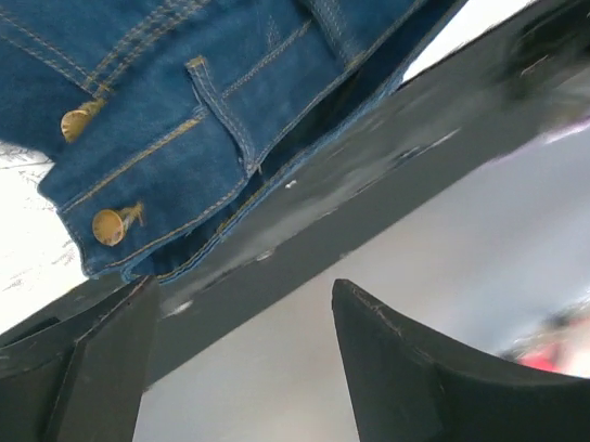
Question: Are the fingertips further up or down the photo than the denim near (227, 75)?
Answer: Down

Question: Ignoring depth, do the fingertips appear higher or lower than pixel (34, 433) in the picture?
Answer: Higher

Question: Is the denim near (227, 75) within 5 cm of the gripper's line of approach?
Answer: Yes

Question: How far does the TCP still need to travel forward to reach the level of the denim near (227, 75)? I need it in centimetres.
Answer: ~10.8 cm

